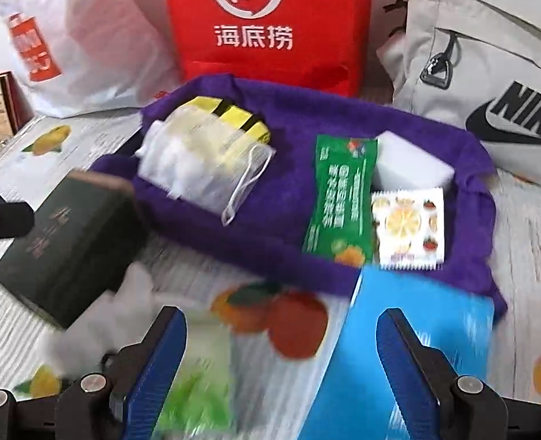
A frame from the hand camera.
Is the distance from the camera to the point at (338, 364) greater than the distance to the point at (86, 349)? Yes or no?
No
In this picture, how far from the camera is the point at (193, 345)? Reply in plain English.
In this image, the depth of the point at (193, 345) is roughly 7.9 inches.
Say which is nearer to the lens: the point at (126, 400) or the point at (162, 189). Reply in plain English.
Of the point at (126, 400) and the point at (162, 189), the one in front from the camera's view is the point at (126, 400).
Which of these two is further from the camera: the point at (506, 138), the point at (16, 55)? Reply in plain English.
Of the point at (506, 138) and the point at (16, 55), the one farther from the camera is the point at (16, 55).
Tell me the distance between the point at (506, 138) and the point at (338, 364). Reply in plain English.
distance from the point at (506, 138) to the point at (338, 364) is roughly 11.4 inches
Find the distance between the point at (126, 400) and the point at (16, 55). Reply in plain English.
The 3D distance between the point at (126, 400) and the point at (16, 55) comes to 20.7 inches.
